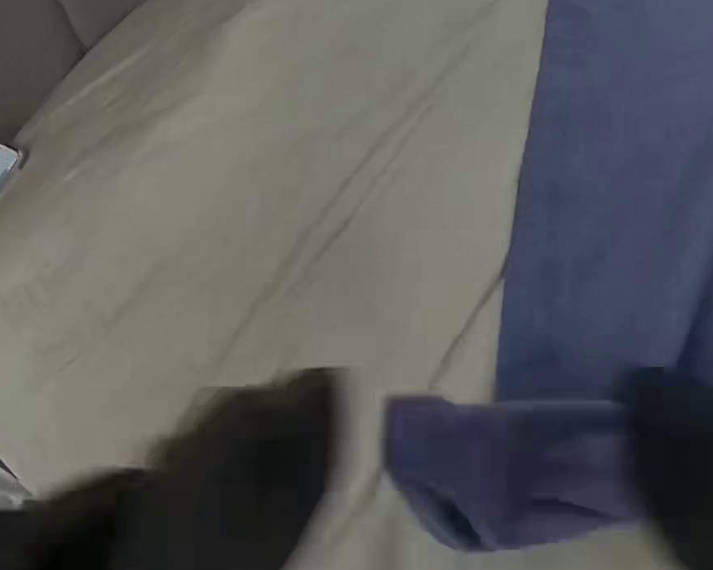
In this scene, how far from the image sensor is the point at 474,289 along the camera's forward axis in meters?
0.18

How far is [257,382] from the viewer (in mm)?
192

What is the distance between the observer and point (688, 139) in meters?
0.18

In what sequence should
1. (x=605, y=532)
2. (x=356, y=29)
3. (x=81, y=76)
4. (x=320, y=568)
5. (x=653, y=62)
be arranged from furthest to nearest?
(x=81, y=76) > (x=356, y=29) > (x=653, y=62) > (x=320, y=568) > (x=605, y=532)

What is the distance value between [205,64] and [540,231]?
28.7 centimetres

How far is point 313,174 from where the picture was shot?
0.781 feet

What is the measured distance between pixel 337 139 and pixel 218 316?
0.370 feet

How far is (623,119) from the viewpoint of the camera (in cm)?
19.8

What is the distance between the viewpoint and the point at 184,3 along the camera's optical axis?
41.6 centimetres

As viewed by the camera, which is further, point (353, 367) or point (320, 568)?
point (353, 367)

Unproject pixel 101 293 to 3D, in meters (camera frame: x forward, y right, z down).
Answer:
(0.242, -0.143, 0.012)

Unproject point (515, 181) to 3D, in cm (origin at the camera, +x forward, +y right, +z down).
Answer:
(20.1, 7.3, -4.7)

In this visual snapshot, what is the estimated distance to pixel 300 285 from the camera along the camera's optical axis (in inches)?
8.20

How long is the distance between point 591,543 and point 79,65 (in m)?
0.57

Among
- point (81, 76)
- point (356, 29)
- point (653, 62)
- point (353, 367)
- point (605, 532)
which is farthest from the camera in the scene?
point (81, 76)

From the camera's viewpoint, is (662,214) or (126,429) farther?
(126,429)

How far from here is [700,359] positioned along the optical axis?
0.463ft

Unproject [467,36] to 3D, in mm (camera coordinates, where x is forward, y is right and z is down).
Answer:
(262, 67, -160)

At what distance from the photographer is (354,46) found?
0.29 metres

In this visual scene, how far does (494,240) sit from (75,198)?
28.0 cm

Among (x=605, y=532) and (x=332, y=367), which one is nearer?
(x=605, y=532)

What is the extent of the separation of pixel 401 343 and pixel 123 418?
13.6 cm
